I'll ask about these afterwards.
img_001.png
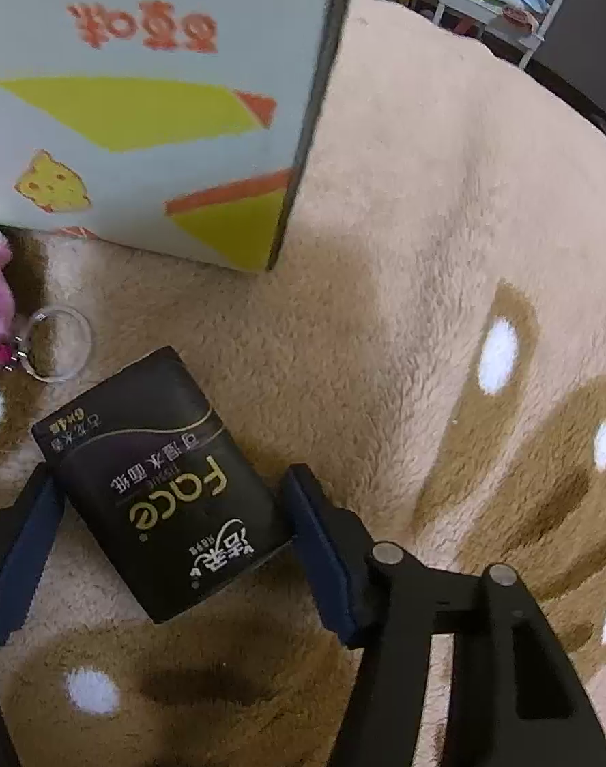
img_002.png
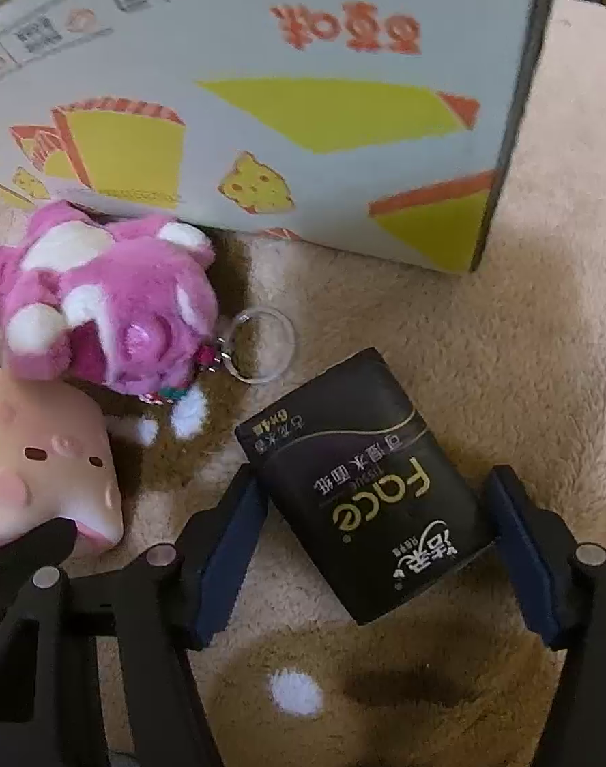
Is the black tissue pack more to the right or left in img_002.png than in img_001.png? right
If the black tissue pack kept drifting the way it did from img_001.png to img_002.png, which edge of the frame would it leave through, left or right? right
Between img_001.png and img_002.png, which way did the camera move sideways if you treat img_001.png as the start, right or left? left
